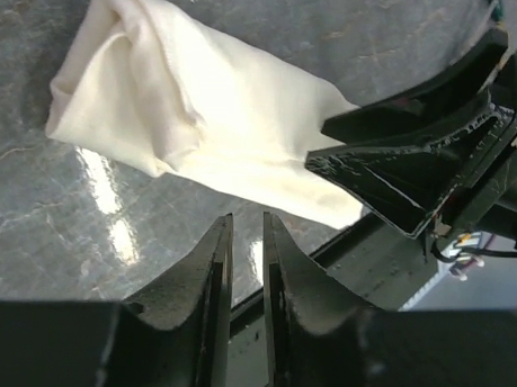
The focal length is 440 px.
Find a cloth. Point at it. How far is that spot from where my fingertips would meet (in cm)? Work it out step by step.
Where the fingertips would meet: pixel (247, 224), depth ≈ 14.9 cm
Cloth: pixel (161, 93), depth ≈ 19.2 cm
Forward = object depth - fingertip depth = 19.2 - 14.9 = 4.3 cm
Right of the fingertips ≈ -3.8 cm
Down from the fingertips ≈ -5.1 cm
Distance = √(forward² + right² + down²) = √(4.3² + (-3.8)² + (-5.1)²) = 7.7 cm
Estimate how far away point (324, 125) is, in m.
0.306
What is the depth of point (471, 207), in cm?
23.5
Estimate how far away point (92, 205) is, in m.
0.241
